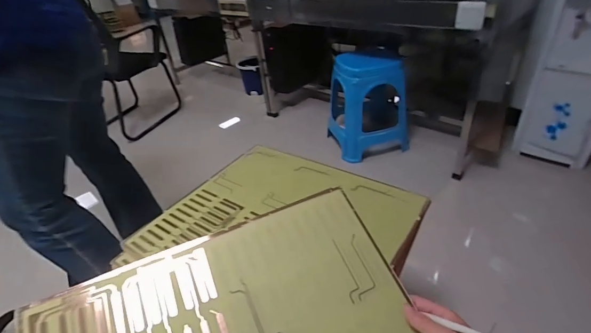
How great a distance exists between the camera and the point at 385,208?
2.218 feet

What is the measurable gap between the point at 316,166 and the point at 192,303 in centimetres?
47.0

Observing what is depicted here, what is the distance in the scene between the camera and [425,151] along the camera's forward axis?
1.49 metres

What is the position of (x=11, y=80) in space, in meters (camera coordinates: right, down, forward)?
(-0.573, -0.174, 0.671)

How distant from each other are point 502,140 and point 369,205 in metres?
1.03

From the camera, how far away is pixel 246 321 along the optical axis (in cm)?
39.6

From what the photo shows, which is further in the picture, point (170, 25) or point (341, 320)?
point (170, 25)

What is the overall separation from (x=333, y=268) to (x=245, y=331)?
0.13 m

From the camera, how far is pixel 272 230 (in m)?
0.46

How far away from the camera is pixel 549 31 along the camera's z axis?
108.3 centimetres

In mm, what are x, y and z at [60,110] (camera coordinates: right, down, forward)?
(-531, -127, 752)

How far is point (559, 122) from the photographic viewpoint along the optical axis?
3.848 ft

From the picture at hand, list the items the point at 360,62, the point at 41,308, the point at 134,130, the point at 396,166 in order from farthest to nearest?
1. the point at 134,130
2. the point at 396,166
3. the point at 360,62
4. the point at 41,308

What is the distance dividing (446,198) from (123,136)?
6.026 ft

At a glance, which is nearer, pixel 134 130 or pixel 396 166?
pixel 396 166

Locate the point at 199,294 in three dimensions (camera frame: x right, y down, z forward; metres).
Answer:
(-0.116, 0.156, 0.405)

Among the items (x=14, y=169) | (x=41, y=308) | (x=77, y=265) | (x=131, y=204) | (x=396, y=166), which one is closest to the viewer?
(x=41, y=308)

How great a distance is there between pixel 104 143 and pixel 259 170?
0.58 metres

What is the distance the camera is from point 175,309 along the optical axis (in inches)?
15.47

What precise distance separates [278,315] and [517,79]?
142.5 centimetres

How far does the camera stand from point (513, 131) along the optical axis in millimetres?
1345

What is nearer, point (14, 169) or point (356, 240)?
point (356, 240)

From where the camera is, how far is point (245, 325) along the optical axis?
1.292ft
